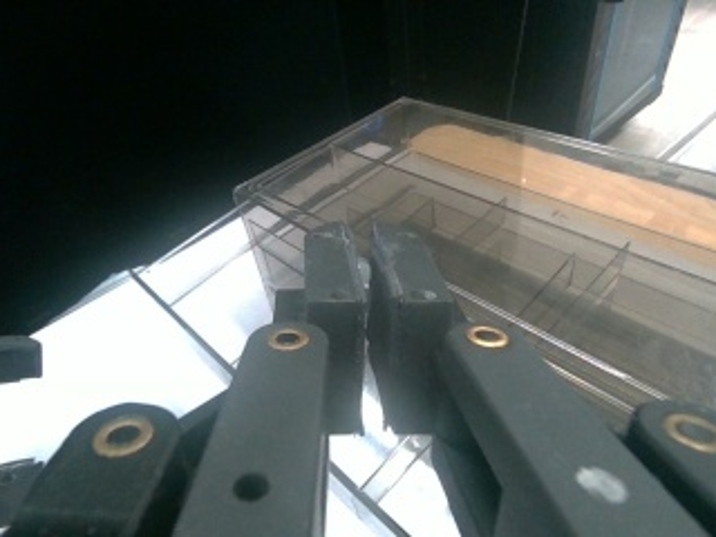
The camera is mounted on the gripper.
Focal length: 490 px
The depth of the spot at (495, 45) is 1.21 meters.
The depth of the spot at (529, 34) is 1.17 meters.
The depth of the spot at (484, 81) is 1.28 meters.
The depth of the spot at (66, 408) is 0.29 meters.
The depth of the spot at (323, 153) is 0.28 meters.
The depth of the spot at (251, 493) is 0.05 meters.
